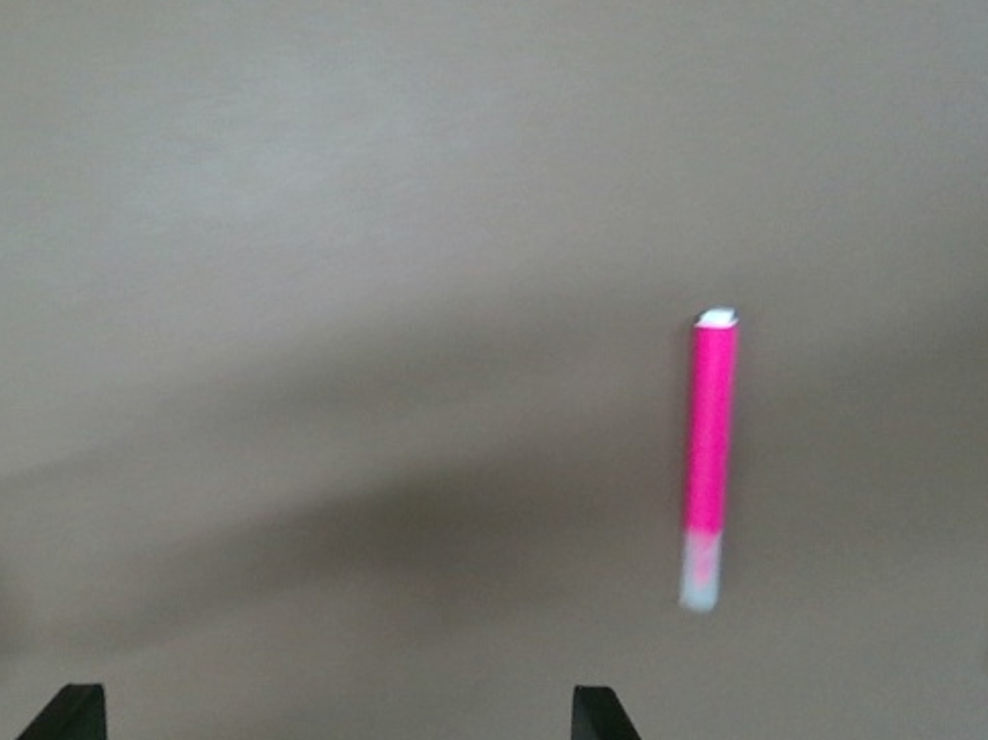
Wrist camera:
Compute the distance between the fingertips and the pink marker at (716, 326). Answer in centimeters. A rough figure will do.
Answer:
24 cm
